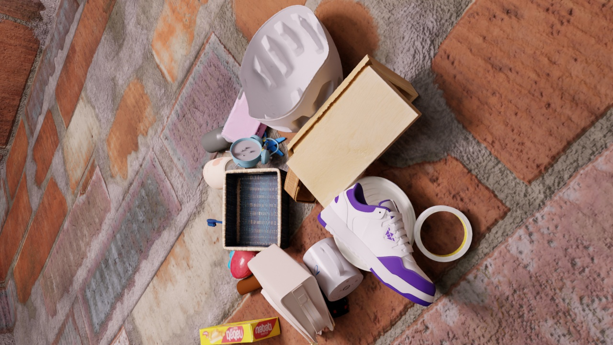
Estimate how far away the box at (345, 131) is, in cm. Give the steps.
Opposite edges: (402, 77), (293, 199)
Real size: about 30.7 cm
Size in pixels = sqrt((402 - 293)^2 + (199 - 77)^2) = 164 px
Focal length: about 440 px
Distance from the camera = focal length * real size / size in pixels = 440 * 30.7 / 164 = 82.4 cm
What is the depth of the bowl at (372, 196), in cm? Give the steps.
Opposite edges: (393, 182), (359, 268)
Real size: about 17.6 cm
Size in pixels = sqrt((393 - 359)^2 + (268 - 182)^2) = 92 px
Distance from the camera = focal length * real size / size in pixels = 440 * 17.6 / 92 = 84.2 cm
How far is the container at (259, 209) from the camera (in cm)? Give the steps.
Opposite edges: (255, 168), (255, 250)
Real size: about 19.3 cm
Size in pixels = 250 - 168 = 82 px
Distance from the camera = focal length * real size / size in pixels = 440 * 19.3 / 82 = 103.6 cm
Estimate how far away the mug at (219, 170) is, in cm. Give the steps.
Opposite edges: (231, 156), (206, 183)
Real size: about 9.5 cm
Size in pixels = sqrt((231 - 206)^2 + (183 - 156)^2) = 37 px
Distance from the camera = focal length * real size / size in pixels = 440 * 9.5 / 37 = 113.0 cm
